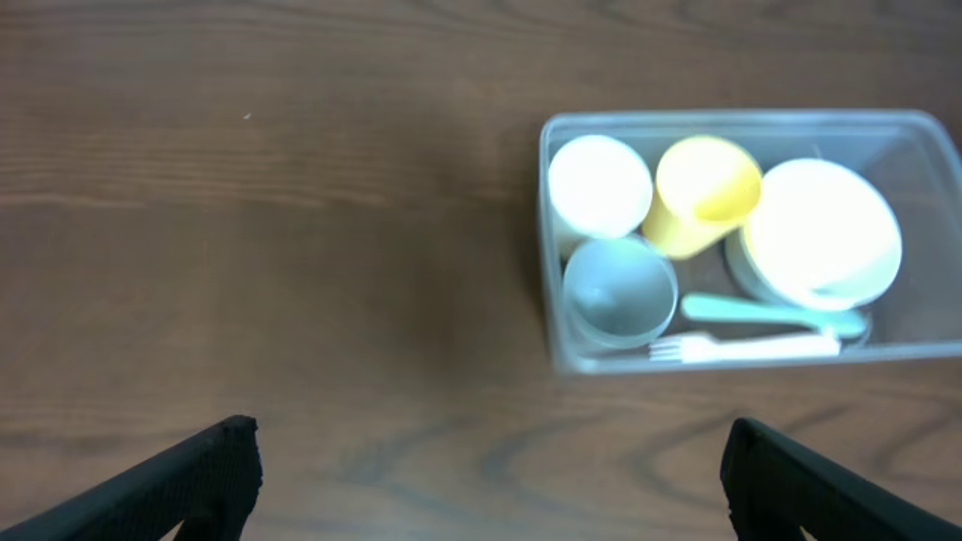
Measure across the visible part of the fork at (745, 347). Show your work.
True size ≈ 15.8 cm
Opposite edges: (651, 347), (839, 347)
Size in pixels = 839 - 651 = 188 px
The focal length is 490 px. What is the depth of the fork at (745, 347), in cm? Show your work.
Depth = focal length * true size / size in pixels = 490 * 15.8 / 188 = 41.2 cm
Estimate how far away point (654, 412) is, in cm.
38.4
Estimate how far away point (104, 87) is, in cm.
46.2
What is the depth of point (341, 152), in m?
0.451
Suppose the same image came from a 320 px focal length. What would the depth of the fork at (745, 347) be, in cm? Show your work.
Depth = focal length * true size / size in pixels = 320 * 15.8 / 188 = 26.9 cm
